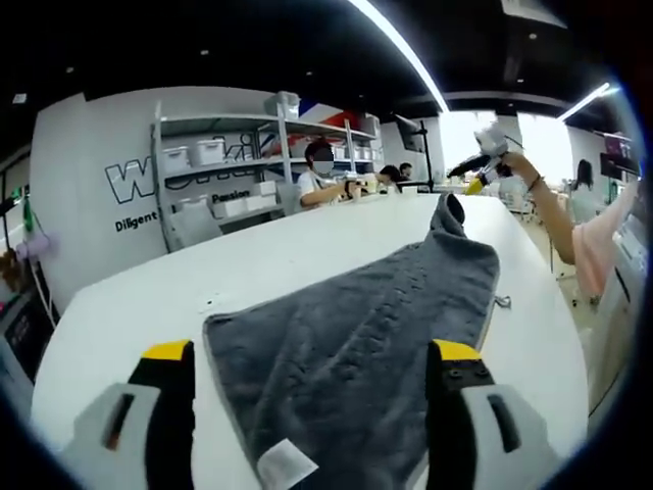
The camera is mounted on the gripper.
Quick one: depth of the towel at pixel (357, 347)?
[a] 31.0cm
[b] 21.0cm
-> b
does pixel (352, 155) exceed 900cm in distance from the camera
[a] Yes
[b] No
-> b
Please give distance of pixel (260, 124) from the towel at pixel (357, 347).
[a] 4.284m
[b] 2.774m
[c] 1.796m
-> b
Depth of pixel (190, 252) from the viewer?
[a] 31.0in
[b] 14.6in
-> a
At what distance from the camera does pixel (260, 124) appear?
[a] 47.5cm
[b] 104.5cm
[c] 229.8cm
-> c
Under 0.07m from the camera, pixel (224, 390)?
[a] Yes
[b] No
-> b
